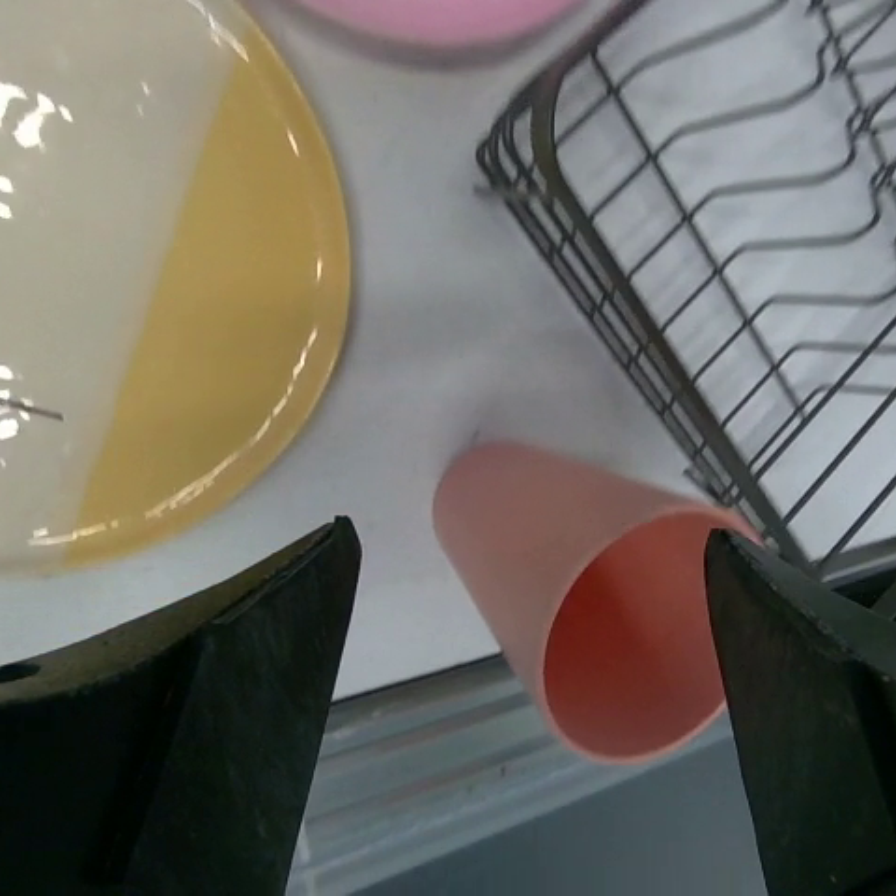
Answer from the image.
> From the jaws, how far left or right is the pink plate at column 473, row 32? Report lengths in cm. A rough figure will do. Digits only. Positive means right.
-3
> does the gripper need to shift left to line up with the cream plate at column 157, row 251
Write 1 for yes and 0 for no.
1
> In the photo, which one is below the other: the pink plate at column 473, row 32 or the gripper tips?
the gripper tips
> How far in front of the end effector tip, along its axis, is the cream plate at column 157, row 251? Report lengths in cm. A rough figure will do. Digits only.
12
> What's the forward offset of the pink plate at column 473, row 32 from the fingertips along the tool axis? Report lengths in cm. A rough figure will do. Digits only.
20
